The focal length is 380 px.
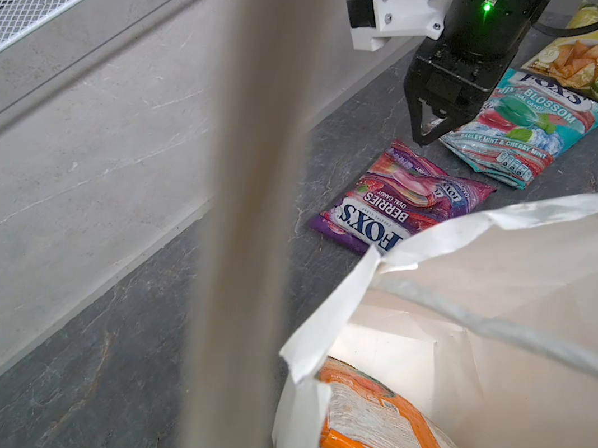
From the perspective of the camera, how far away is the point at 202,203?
54.7 centimetres

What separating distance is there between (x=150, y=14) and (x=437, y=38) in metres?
0.293

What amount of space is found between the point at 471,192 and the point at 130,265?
1.444ft

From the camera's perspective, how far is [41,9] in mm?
270

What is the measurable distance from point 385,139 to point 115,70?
345 mm

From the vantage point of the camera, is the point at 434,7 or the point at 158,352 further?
the point at 158,352

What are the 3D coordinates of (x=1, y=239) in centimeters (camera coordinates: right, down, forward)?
(-34.2, 1.7, 41.3)

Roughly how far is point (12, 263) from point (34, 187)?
0.097 m

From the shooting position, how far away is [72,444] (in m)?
0.377

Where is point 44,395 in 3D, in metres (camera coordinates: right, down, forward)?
(-0.302, 0.190, 0.420)

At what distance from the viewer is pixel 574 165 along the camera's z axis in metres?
0.437

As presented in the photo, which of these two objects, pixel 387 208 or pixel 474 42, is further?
pixel 387 208

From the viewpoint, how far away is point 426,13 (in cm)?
33.2

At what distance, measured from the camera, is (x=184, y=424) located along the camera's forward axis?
1.192 ft

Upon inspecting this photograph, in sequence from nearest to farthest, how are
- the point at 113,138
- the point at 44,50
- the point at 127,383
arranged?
1. the point at 44,50
2. the point at 127,383
3. the point at 113,138

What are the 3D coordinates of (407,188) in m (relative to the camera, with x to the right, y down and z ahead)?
(0.120, -0.036, 0.431)

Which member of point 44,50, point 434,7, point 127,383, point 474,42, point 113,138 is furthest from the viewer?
point 113,138

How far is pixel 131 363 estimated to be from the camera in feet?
1.373

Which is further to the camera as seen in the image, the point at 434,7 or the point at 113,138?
the point at 113,138

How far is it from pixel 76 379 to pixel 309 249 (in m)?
0.311

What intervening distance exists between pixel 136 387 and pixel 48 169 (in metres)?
0.249

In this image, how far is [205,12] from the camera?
445 mm

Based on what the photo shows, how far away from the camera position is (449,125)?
0.357 meters
